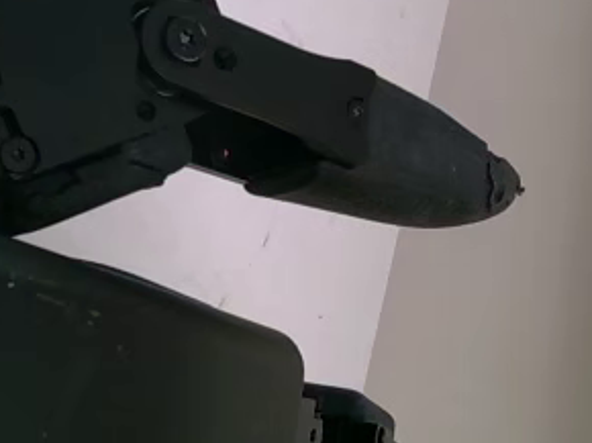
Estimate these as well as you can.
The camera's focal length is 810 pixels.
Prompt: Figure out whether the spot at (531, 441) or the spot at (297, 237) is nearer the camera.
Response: spot at (297, 237)

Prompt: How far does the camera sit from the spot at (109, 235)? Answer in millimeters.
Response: 339

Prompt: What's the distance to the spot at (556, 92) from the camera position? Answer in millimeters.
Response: 698

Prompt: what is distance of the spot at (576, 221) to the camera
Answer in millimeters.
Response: 671

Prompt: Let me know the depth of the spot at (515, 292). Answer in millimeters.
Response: 670

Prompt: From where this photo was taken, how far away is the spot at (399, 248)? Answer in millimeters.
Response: 703

